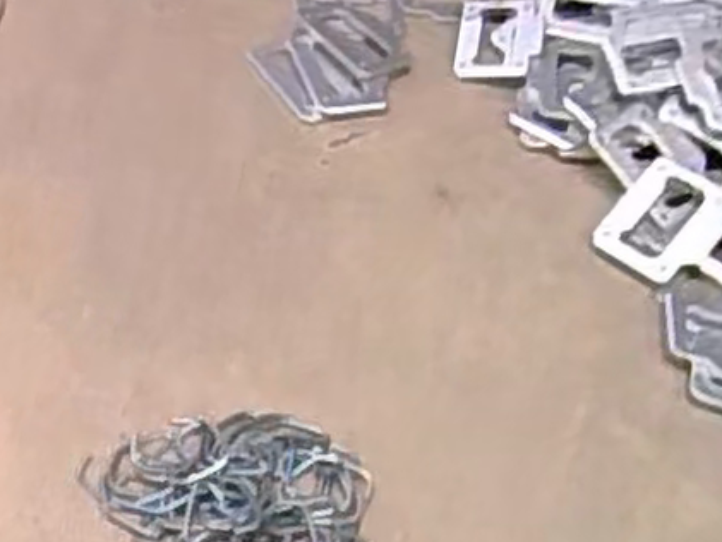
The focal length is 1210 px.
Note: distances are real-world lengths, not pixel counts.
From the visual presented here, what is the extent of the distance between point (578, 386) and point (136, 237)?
17.3 centimetres

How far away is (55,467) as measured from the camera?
1.285 feet

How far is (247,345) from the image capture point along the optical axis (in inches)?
17.29

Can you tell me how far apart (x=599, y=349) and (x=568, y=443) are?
0.05 m

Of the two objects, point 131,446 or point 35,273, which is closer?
point 131,446

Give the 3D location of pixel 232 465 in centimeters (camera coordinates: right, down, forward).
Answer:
(-4.3, 6.3, 39.7)

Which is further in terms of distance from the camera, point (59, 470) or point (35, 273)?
point (35, 273)

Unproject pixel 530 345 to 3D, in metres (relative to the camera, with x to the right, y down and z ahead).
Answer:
(0.061, 0.027, 0.472)

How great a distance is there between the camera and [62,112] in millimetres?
514

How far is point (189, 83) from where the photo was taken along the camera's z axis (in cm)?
53.4

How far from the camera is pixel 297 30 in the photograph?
0.56m

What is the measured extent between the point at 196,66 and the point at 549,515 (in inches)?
9.85

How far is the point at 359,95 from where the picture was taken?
542 millimetres

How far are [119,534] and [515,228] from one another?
0.21 m

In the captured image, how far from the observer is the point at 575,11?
601 millimetres

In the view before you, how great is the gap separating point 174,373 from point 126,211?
0.273ft

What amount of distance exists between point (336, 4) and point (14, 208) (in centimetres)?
20.0

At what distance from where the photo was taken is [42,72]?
52.8cm

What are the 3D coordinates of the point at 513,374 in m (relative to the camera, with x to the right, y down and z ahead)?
(0.053, 0.037, 0.461)

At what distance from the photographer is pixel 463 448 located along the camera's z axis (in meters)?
0.43
